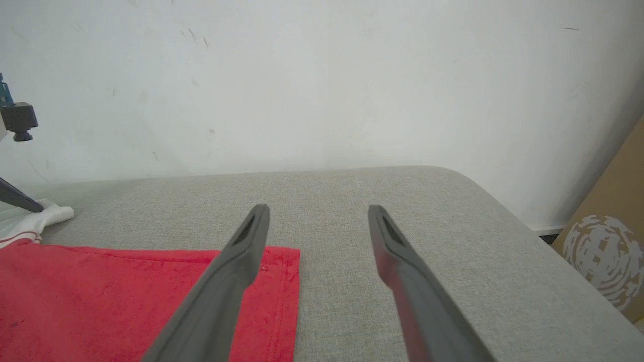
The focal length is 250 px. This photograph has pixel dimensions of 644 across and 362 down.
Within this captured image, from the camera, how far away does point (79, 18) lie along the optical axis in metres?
0.349

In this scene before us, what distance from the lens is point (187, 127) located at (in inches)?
18.68

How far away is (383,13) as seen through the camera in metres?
0.391

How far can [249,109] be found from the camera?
0.464 metres

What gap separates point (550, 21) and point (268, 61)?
0.497 m

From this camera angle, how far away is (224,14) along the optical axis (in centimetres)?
37.1

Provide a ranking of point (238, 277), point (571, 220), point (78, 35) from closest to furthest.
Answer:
point (238, 277) → point (78, 35) → point (571, 220)

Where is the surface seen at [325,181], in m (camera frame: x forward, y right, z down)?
(0.372, 0.007, 0.002)

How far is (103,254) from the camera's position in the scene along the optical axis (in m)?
0.240

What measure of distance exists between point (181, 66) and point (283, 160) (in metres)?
0.245

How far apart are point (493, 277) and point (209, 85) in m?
0.492

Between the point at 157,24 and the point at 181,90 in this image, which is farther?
the point at 181,90

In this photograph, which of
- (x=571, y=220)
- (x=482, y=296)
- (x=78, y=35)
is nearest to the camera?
(x=482, y=296)

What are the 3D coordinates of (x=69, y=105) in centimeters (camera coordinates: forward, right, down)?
(42.8, -45.7, -13.6)

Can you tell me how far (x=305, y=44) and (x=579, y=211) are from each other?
0.747 m

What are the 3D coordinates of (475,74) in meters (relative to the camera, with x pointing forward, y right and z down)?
(0.456, 0.289, -0.198)

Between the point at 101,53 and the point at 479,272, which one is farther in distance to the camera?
the point at 101,53

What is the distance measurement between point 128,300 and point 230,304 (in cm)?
20.2

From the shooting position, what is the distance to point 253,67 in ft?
1.389

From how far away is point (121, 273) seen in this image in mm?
221

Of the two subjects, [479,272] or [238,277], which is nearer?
[238,277]

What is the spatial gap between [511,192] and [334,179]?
52.8 cm

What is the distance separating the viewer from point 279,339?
0.181m
